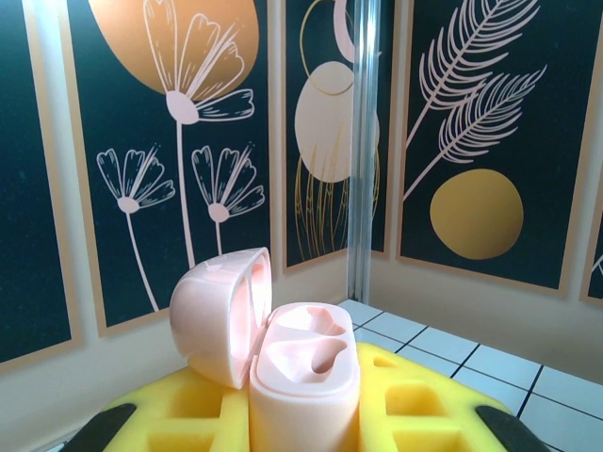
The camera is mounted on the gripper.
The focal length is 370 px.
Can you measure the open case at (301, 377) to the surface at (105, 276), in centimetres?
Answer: 50.1 centimeters.
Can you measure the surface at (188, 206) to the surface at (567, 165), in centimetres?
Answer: 62.2 centimeters.
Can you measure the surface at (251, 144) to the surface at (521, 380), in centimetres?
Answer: 57.8 centimeters.
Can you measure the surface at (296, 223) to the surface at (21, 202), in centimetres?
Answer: 45.9 centimeters.
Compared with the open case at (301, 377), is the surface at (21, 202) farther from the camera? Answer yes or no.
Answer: Yes.
